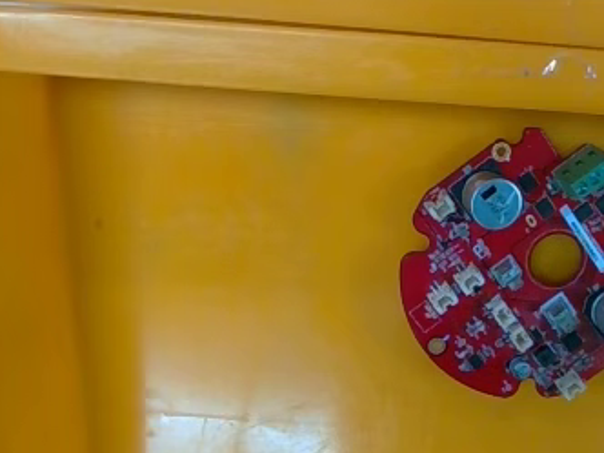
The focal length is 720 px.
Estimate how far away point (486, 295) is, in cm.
24.3
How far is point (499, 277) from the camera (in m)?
0.24
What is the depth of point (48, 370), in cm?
24.9
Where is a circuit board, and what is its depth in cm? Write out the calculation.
Location: (479, 308)
Endpoints: (520, 380), (535, 130)
Size in pixels = √((535 − 520)² + (380 − 130)²) = 250 px
Actual size ≈ 8.7 cm
Depth = focal length × actual size / size in pixels = 720 × 8.7 / 250 = 25.1 cm
